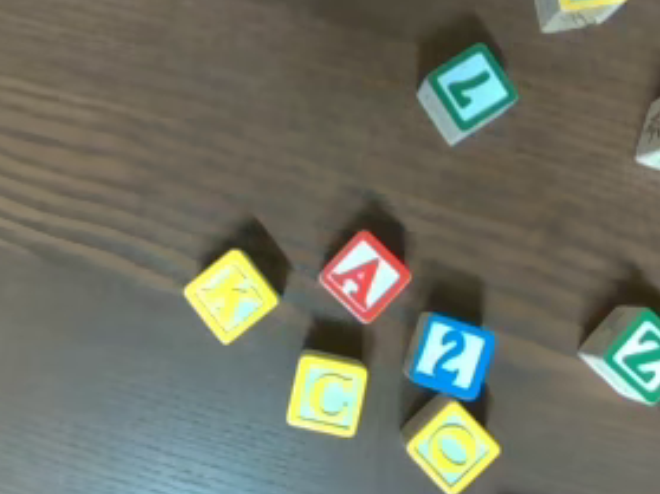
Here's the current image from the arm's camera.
depth at the surface at 346,55	363 millimeters
viewer distance to the surface at 128,429	352 millimeters
the surface at 339,445 distance from lens	354 millimeters
real distance the surface at 133,17 to the surface at 337,55	99 millimeters
the surface at 550,414 depth (from camera)	357 millimeters
